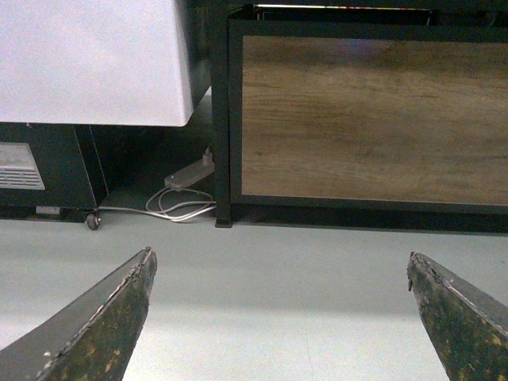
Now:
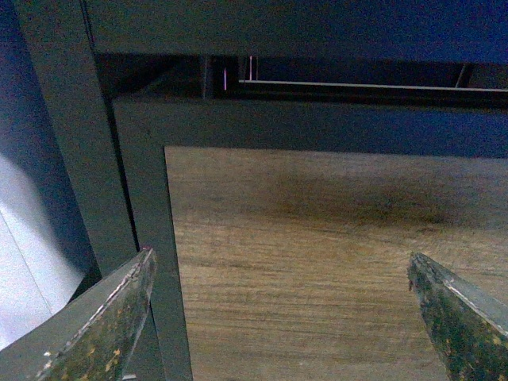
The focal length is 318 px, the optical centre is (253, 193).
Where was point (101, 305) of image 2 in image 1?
on the gripper
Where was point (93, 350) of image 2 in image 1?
on the gripper
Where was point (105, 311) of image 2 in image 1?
on the gripper
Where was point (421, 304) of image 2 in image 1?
on the gripper
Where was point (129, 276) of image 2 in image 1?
on the gripper
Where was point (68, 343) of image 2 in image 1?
on the gripper
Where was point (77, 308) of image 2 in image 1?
on the gripper
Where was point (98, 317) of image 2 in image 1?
on the gripper
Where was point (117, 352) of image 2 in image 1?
on the gripper
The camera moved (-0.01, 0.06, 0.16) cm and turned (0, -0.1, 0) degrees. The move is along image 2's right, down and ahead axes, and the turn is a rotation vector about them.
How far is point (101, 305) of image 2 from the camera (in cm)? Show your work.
Match in image 1: it moves with the camera, so can't triangulate
Estimated depth ≈ 7.1 cm
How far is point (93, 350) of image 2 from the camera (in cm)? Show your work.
Match in image 1: it moves with the camera, so can't triangulate
Estimated depth ≈ 6.8 cm
